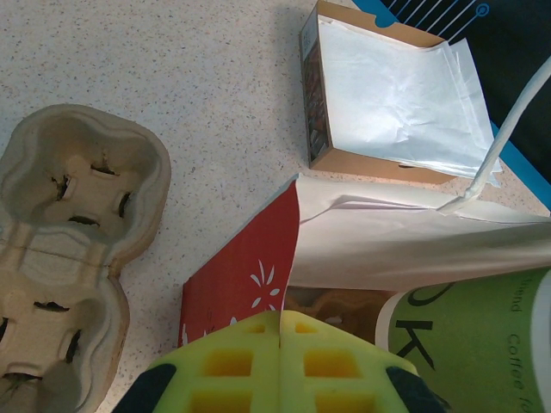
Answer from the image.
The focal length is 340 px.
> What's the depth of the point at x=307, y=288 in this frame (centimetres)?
approx. 31.2 centimetres
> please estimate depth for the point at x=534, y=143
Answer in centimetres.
approx. 55.2 centimetres
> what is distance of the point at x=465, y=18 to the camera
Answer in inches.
approx. 19.9 inches
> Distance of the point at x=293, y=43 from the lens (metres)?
approx. 0.461 metres
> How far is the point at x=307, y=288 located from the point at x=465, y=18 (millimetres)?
approx. 487 millimetres
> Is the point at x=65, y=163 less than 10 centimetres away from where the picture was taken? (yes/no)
no
